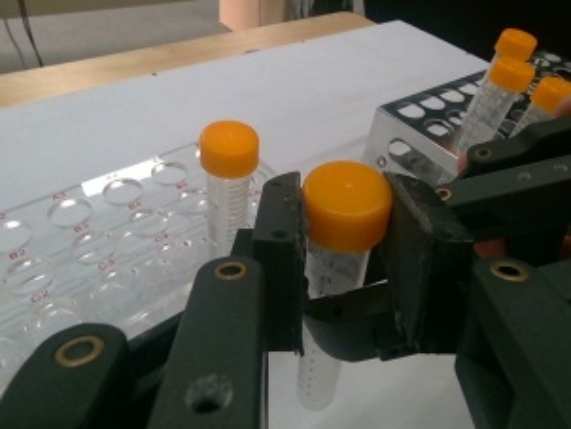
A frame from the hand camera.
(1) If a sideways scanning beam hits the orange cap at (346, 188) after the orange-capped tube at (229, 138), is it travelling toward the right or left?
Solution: right
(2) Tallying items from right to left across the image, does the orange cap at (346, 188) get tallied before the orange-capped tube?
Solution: yes
